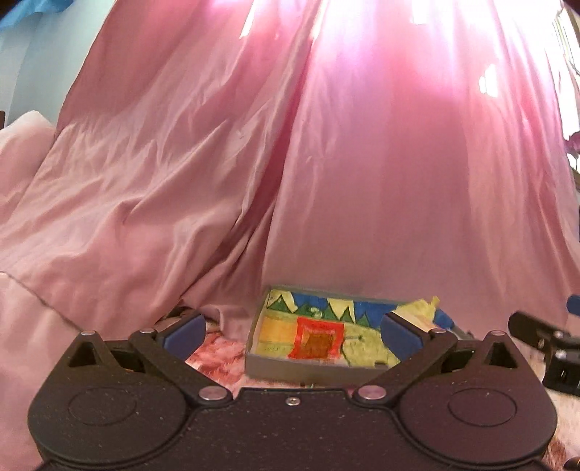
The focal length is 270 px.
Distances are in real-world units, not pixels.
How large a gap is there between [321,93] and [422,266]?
0.407 meters

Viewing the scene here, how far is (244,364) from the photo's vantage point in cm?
30.9

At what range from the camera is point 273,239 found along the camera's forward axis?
48.1 centimetres

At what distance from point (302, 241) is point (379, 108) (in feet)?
0.934

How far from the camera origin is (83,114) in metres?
0.425

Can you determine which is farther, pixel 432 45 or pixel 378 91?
pixel 432 45

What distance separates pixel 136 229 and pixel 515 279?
30.29 inches

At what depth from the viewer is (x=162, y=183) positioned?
401 millimetres

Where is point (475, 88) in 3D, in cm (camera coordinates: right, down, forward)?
(43.0, -38.2, 44.7)

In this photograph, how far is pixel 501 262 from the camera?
0.497m

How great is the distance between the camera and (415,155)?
1.625 feet

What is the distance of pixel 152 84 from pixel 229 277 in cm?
46.2

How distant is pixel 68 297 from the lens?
203 millimetres

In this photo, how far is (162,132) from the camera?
1.539 ft

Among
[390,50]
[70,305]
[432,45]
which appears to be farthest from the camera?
[432,45]

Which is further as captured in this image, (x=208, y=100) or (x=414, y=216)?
(x=414, y=216)

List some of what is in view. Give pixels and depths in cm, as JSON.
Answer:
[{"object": "floral bedspread", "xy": [217, 353], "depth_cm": 31.7}, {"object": "red snack packet", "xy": [316, 341], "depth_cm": 36.7}, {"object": "shallow grey box", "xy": [290, 367], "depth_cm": 27.8}, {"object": "pink curtain", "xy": [326, 180], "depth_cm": 45.0}]

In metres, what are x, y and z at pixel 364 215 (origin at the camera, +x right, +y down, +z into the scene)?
(0.133, -0.064, 0.490)
